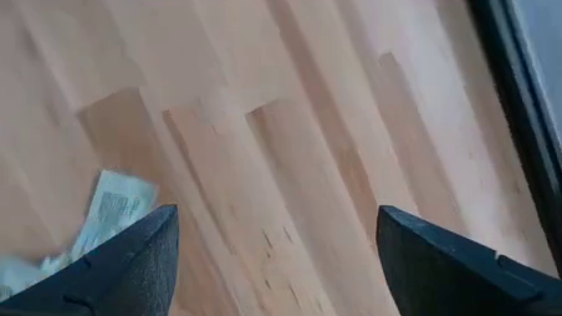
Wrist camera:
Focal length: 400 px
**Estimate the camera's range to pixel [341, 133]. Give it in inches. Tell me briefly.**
In this image, the depth of pixel [341, 133] is roughly 10.9 inches.

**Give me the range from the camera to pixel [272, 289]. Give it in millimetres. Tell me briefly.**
The estimated depth of pixel [272, 289] from the camera is 270 millimetres.

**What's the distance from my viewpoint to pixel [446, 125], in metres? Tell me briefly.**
The range from the camera to pixel [446, 125] is 0.306 metres.

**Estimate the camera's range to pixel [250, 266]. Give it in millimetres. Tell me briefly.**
The distance between the lens and pixel [250, 266] is 263 millimetres.

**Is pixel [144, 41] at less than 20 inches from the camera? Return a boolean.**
true

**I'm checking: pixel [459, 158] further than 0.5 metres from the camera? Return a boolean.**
false

